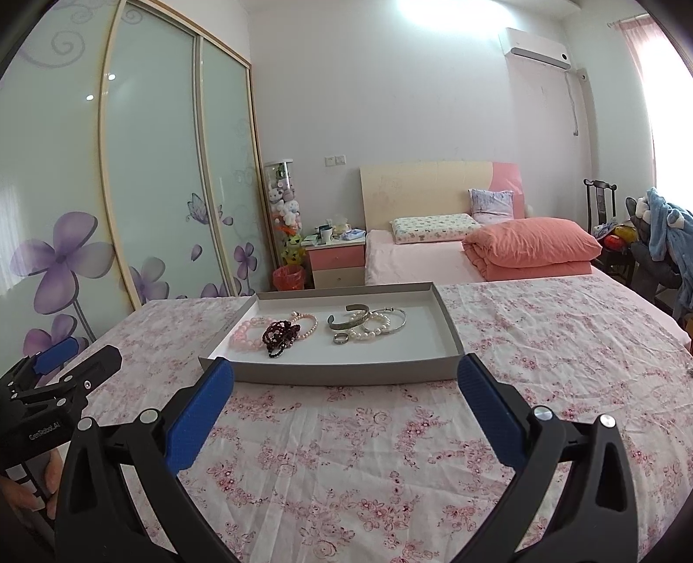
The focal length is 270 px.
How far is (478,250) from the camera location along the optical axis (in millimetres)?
1406

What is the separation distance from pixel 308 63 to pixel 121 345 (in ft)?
8.382

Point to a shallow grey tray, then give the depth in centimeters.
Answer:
(347, 375), 28.2 centimeters

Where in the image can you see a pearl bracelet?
(305, 327)

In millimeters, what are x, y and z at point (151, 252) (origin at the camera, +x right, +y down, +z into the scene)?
(-926, -139, 1031)

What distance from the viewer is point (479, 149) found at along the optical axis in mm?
1998

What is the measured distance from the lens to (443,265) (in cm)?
143.5

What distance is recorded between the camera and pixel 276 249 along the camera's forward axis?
2538mm

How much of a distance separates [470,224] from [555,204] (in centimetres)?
130.5

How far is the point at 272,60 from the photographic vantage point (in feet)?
6.018

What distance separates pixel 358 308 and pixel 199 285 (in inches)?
51.30

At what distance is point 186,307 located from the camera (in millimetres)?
561

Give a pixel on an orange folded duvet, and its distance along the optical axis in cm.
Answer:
[530, 248], 103.1 cm

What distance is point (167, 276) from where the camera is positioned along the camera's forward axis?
3.758 feet

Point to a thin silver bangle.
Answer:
[393,320]

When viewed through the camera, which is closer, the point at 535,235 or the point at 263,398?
the point at 263,398

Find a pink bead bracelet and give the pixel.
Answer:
[247,343]

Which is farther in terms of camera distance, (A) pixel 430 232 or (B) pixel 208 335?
(A) pixel 430 232

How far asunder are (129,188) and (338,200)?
172.7cm

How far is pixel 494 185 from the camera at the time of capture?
2.026 metres

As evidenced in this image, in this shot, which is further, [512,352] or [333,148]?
[333,148]

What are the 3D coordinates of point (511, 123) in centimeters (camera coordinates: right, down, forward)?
(154.1, -147.5, 185.2)

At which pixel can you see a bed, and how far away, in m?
(434, 259), 1.542 m
